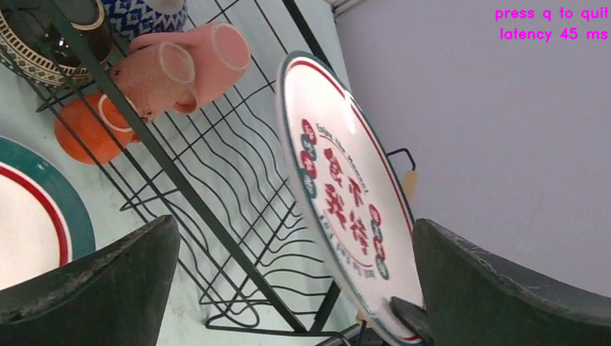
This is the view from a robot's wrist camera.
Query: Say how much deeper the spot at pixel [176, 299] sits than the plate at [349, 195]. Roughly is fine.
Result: The spot at pixel [176, 299] is farther by 6 in.
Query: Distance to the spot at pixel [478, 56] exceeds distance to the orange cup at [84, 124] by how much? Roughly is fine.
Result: The spot at pixel [478, 56] sits 20 in further back.
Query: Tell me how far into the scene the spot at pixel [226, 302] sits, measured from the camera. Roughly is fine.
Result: Somewhere near 19 in.
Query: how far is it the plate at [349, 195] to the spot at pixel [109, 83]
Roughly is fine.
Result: Close to 7 in.
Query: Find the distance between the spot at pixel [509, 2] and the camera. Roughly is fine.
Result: That's 32 in.
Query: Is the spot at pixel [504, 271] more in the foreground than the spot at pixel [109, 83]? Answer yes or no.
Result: Yes.
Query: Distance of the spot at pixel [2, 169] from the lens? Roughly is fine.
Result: It's 13 in away.
